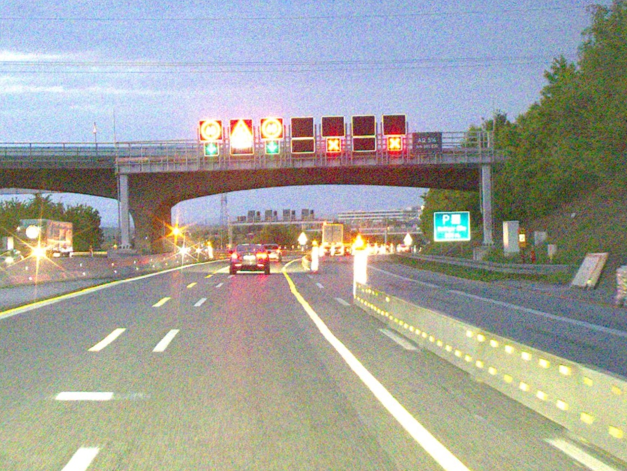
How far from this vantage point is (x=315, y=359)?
24.2 metres

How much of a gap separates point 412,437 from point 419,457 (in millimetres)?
1211

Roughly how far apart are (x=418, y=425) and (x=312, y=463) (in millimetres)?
2826

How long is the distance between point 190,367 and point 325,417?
21.2 ft

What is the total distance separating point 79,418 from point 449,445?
3520 mm

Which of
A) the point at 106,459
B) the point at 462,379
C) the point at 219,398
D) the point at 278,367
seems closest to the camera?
the point at 106,459

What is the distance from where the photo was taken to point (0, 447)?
45.0ft

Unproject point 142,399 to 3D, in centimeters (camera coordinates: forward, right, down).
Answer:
(1799, -164, 155)

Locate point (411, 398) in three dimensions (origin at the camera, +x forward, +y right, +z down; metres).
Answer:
(18.12, 0.94, 1.55)

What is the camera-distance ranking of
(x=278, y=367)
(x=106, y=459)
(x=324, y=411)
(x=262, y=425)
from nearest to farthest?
(x=106, y=459) < (x=262, y=425) < (x=324, y=411) < (x=278, y=367)

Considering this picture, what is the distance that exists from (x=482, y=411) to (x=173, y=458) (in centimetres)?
447

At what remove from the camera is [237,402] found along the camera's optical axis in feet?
58.3

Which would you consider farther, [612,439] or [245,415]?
[245,415]

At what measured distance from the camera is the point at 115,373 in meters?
21.3

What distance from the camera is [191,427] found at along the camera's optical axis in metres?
15.3

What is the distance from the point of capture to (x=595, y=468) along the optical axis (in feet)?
42.0

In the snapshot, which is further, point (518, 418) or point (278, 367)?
point (278, 367)

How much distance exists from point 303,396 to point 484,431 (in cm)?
373

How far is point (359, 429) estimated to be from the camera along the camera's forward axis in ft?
49.6

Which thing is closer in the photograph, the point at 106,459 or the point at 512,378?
the point at 106,459

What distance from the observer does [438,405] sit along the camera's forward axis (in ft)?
57.5

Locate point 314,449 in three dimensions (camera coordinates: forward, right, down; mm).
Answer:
(13966, 9, 1574)

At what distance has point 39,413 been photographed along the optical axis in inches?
647
